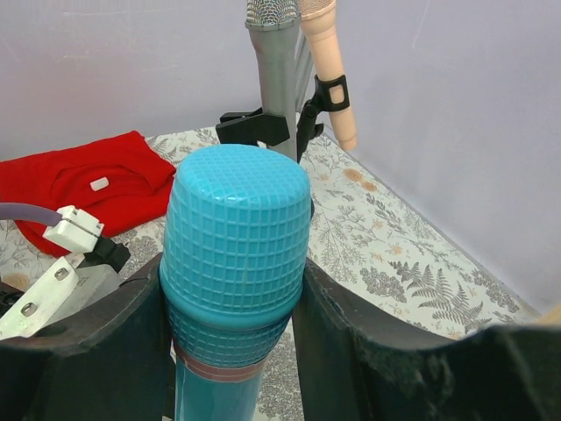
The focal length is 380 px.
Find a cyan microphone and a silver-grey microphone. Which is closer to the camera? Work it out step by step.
Cyan microphone: at (240, 199), depth ≈ 8.9 cm
Silver-grey microphone: at (276, 83), depth ≈ 35.4 cm
Compare the depths: 8.9 < 35.4
Answer: cyan microphone
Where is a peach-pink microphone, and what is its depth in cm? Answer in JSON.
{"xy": [325, 54], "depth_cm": 46.2}
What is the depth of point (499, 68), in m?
0.539
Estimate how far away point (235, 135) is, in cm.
39.5
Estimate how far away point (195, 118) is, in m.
0.815
